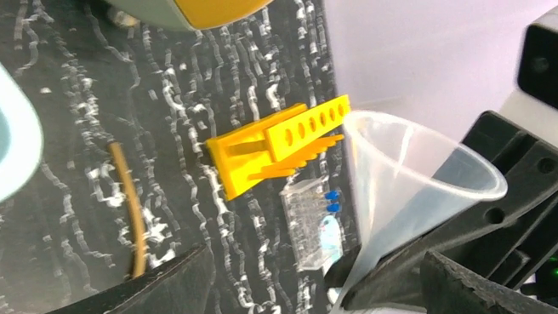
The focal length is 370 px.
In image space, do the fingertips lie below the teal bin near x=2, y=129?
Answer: Yes
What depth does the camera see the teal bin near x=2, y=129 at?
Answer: 152 mm
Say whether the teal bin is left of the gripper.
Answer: Yes
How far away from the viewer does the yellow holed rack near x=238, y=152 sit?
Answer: 443 mm
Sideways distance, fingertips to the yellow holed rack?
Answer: Left by 94 mm
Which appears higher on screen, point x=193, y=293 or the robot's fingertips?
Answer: The robot's fingertips
